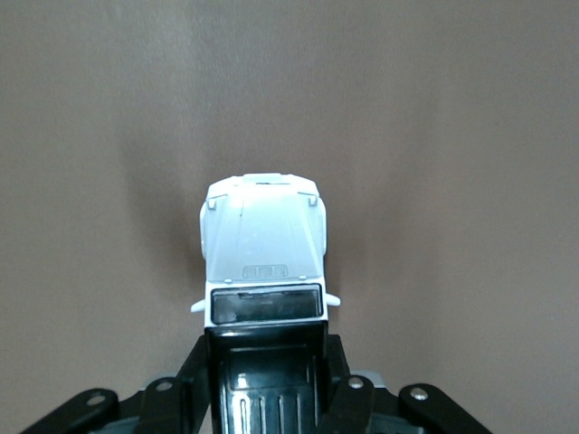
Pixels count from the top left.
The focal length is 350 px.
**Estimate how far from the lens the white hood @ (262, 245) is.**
13.6 cm

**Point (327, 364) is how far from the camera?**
13.1 cm

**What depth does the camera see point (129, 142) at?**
15.4 cm

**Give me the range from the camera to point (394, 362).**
18.3 cm

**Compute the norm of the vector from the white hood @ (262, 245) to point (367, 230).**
6.0 cm

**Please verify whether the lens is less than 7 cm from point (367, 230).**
no

